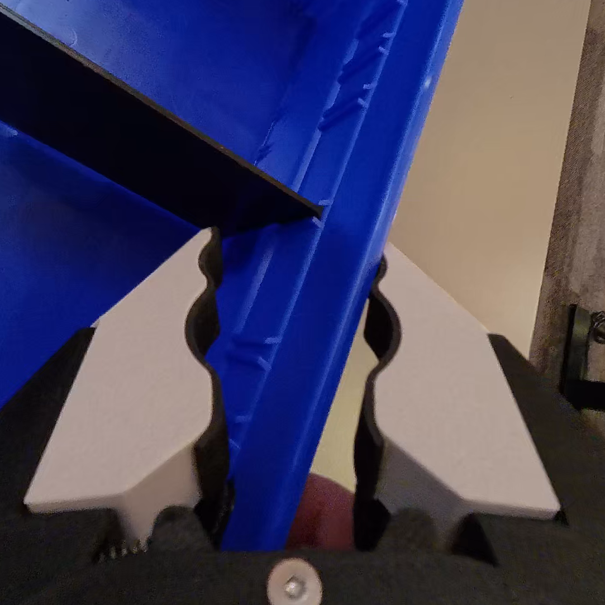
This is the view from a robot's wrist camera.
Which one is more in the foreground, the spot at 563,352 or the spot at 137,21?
That would be the spot at 137,21.
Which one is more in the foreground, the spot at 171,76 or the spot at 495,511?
That would be the spot at 495,511.
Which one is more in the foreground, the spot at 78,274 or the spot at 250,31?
That would be the spot at 78,274.
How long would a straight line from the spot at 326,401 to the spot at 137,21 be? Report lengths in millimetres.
That's roughly 181 mm.
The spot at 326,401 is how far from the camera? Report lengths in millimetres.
112 mm from the camera.
